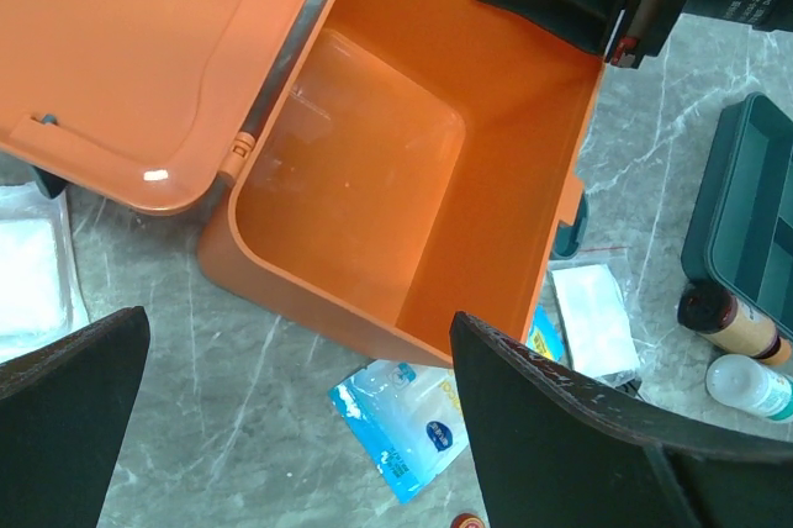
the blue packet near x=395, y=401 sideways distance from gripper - Right by 57 mm.
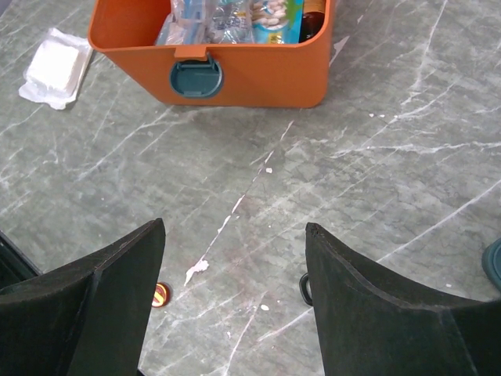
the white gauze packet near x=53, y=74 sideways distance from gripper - Left by 257 mm.
